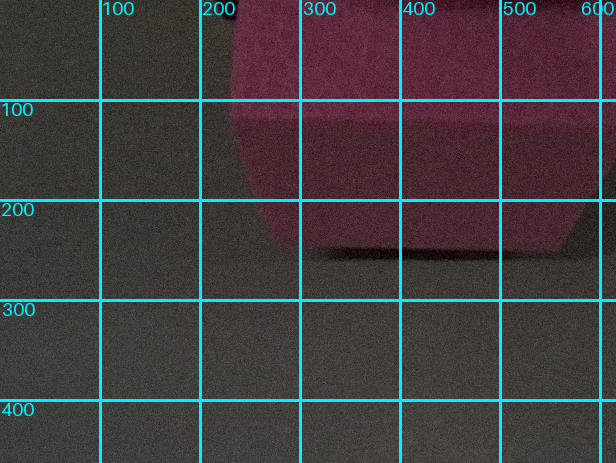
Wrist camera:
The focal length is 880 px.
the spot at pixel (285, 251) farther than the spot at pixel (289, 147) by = 2.3 in
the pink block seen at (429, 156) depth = 5.5 in
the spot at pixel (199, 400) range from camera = 7.5 in
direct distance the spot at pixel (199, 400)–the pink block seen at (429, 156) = 3.2 in
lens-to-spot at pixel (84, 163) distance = 8.6 in
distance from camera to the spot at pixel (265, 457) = 7.2 in
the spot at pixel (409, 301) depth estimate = 7.5 in
